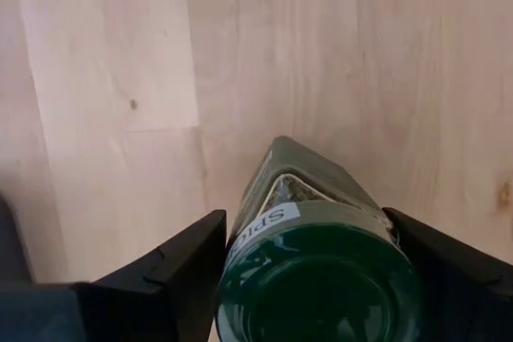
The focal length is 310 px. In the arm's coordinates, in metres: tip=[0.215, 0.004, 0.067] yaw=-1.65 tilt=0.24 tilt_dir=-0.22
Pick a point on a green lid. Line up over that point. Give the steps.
Green lid: at (238, 284)
Spot straight below the gripper: (302, 228)
Gap right in the image ≈ -0.018 m
Gap up in the image ≈ 0.002 m
Image right, in the arm's axes = (cos(yaw), sin(yaw)) = (cos(-1.65), sin(-1.65)) = (-0.079, -0.997)
Image up, in the arm's axes = (-sin(yaw), cos(yaw)) = (0.997, -0.079)
Move = gap right × image right + gap up × image up = -0.018 × (-0.079, -0.997) + 0.002 × (0.997, -0.079) = (0.003, 0.018) m
New position = tip + move = (0.215, 0.004) + (0.003, 0.018) = (0.218, 0.022) m
Distance to move = √(0.003² + 0.018²) = 0.018 m
Already lined up (within 0.02 m)? 0.018 < 0.02, so yes
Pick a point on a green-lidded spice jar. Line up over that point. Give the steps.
Green-lidded spice jar: at (294, 205)
Spot straight below the gripper: (302, 228)
Gap right in the image ≈ -0.006 m
Gap up in the image ≈ 0.016 m
Image right, in the arm's axes = (cos(yaw), sin(yaw)) = (cos(-1.65), sin(-1.65)) = (-0.079, -0.997)
Image up, in the arm's axes = (-sin(yaw), cos(yaw)) = (0.997, -0.079)
Move = gap right × image right + gap up × image up = -0.006 × (-0.079, -0.997) + 0.016 × (0.997, -0.079) = (0.016, 0.005) m
New position = tip + move = (0.215, 0.004) + (0.016, 0.005) = (0.231, 0.009) m
Distance to move = √(0.016² + 0.005²) = 0.017 m
Already lined up (within 0.02 m)? 0.017 < 0.02, so yes
